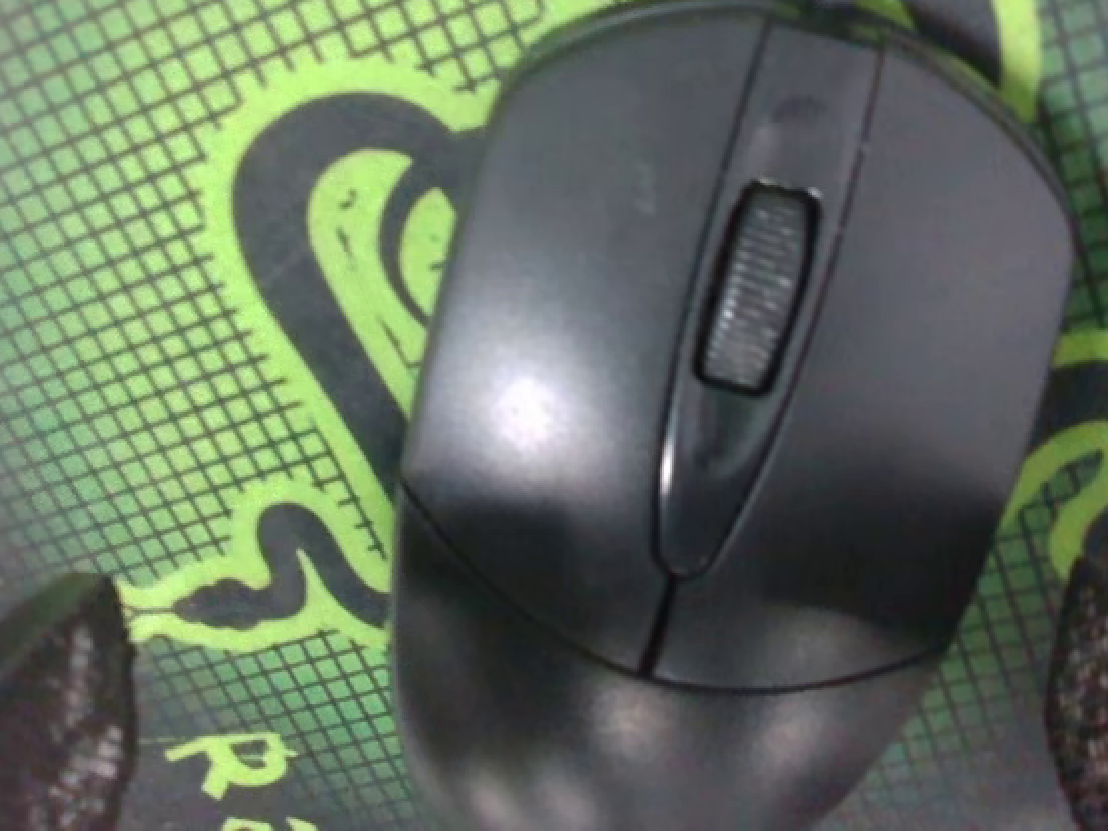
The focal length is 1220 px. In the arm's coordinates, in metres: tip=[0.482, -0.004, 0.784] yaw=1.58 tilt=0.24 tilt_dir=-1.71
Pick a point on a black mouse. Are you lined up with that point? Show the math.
Black mouse: at (560, 369)
Where the gripper would land: (568, 654)
Error right in the picture ≈ -0.003 m
Error up in the picture ≈ 0.028 m
Picture right, in the arm's axes = (cos(yaw), sin(yaw)) = (cos(1.58), sin(1.58)) = (-0.009, 1.000)
Picture up, in the arm's axes = (-sin(yaw), cos(yaw)) = (-1.000, -0.009)
Move = error right × picture right + error up × picture up = -0.003 × (-0.009, 1.000) + 0.028 × (-1.000, -0.009) = (-0.028, -0.003) m
Goal = tip + move = (0.482, -0.004) + (-0.028, -0.003) = (0.454, -0.007) m
Length of the move = √((-0.028)² + (-0.003)²) = 0.028 m
Lined up (within 0.02 m)? 0.028 ≥ 0.02, so no
